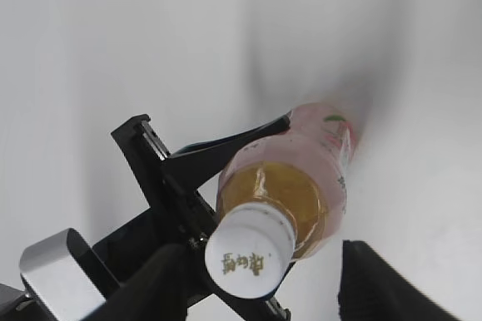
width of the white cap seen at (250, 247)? 3.0 centimeters
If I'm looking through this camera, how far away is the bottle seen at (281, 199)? 16.9 centimeters
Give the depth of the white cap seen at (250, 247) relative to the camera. 14.3 centimeters
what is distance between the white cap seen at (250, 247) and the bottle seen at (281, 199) 3.2 centimeters
